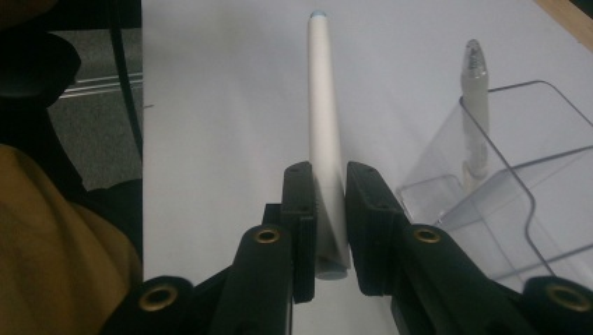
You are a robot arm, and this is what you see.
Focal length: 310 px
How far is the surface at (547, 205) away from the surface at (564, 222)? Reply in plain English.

A string stretched from the surface at (547, 205) to the surface at (564, 222) would measure 0.5 inches.

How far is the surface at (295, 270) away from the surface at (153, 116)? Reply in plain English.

A string stretched from the surface at (295, 270) to the surface at (153, 116) would measure 9.4 inches.

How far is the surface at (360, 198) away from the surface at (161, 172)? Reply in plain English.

A string stretched from the surface at (360, 198) to the surface at (161, 172) would measure 7.8 inches.

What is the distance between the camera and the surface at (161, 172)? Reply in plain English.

In camera coordinates, the surface at (161, 172) has a depth of 9.3 inches.

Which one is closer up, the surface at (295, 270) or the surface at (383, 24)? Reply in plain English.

In the comparison between the surface at (295, 270) and the surface at (383, 24), the closer to the camera is the surface at (295, 270).

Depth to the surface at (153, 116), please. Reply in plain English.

The camera sees the surface at (153, 116) at a depth of 10.4 inches.

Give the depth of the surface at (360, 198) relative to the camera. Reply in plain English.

From the lens, the surface at (360, 198) is about 3.1 inches away.

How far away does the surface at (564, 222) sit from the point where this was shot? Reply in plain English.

Seen from the camera, the surface at (564, 222) lies at a depth of 7.0 inches.

